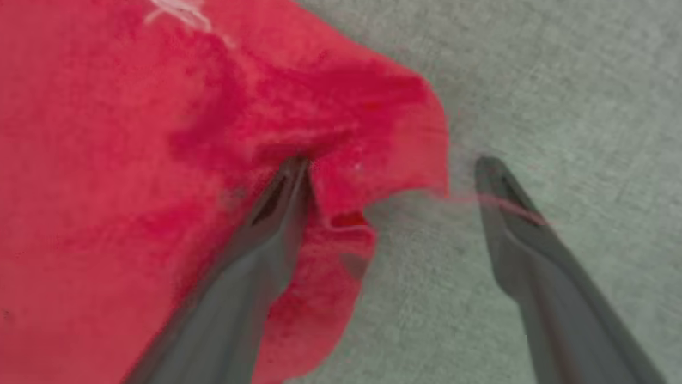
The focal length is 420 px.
Prompt: I need to know if the surface at (82, 68) is closer than 6 inches to the camera.
A) No
B) Yes
Response: B

Prompt: Could you estimate how far the surface at (442, 107) is from the camera?
A) 2 inches
B) 4 inches
C) 1 inch
Response: B

Prompt: Find the depth of the surface at (345, 199).
A) 4 inches
B) 2 inches
Response: A

Prompt: What's the distance from my viewpoint to the surface at (662, 227)?
A) 2 inches
B) 4 inches
Response: B

